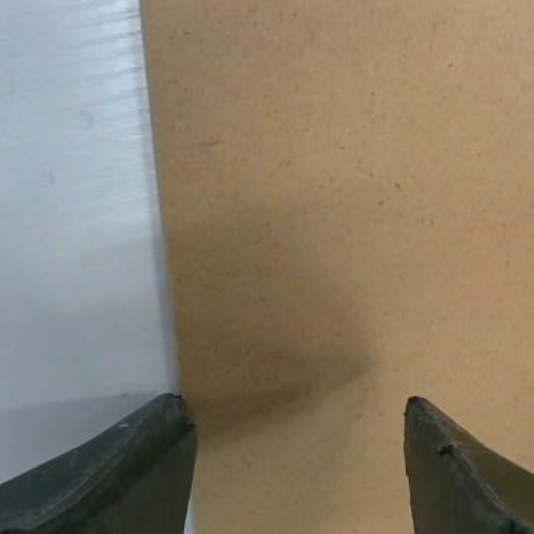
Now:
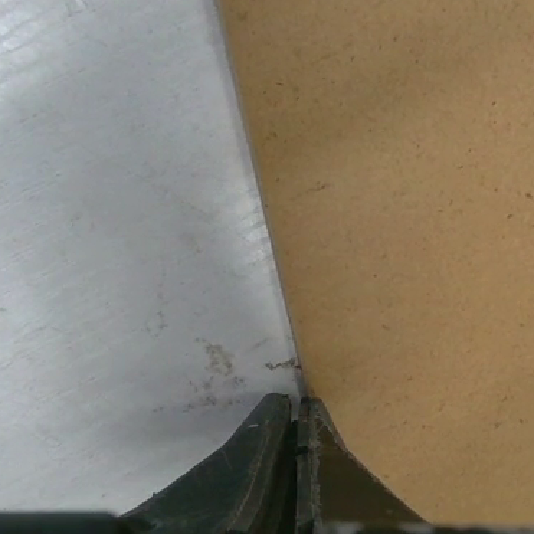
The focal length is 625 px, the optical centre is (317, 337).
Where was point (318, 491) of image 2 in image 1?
on the gripper
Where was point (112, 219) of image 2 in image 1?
out of view
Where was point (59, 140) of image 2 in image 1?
out of view
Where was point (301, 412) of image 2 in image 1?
on the gripper
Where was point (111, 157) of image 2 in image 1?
out of view
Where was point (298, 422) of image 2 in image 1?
on the gripper
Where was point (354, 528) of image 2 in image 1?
on the gripper
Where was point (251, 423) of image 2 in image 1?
on the gripper
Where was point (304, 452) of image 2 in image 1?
on the gripper
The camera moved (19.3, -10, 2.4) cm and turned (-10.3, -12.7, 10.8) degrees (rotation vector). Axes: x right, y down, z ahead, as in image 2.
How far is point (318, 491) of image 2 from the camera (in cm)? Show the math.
Same point in image 1: it moves with the camera, so can't triangulate
Depth by eye ≈ 8.7 cm
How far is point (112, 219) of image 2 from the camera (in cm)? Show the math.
Same point in image 1: out of view, so can't triangulate
Depth by eye ≈ 11.7 cm
